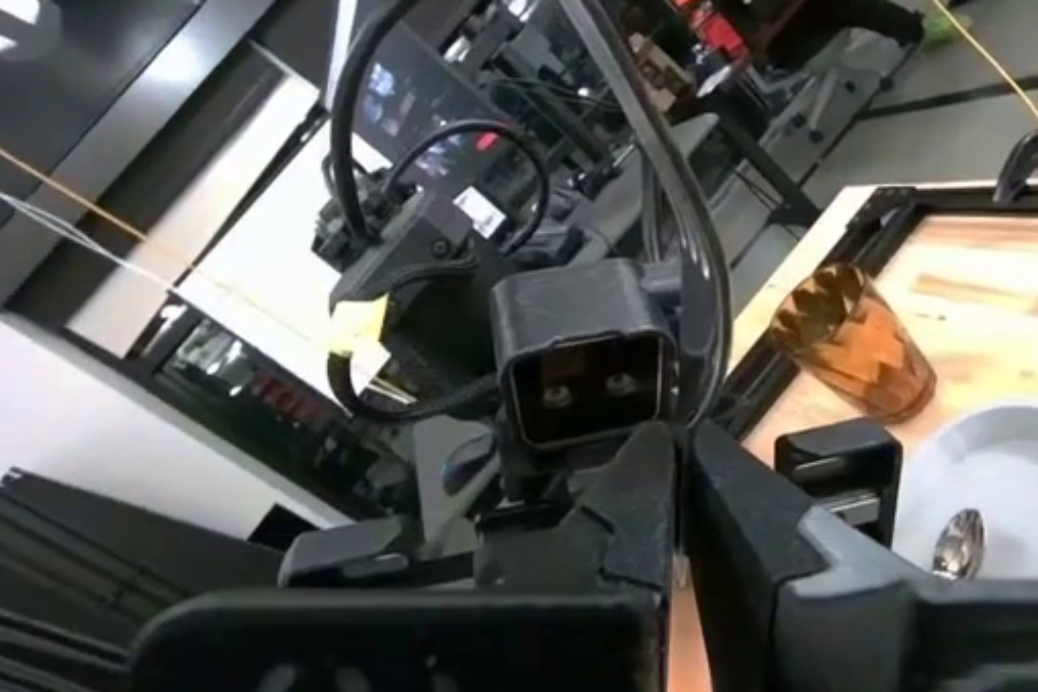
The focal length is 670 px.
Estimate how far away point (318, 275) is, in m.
3.200
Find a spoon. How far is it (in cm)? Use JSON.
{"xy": [961, 545], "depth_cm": 40.2}
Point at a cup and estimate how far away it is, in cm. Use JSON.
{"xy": [838, 330], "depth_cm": 49.3}
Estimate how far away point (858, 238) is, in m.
0.730
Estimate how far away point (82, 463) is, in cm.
298.1
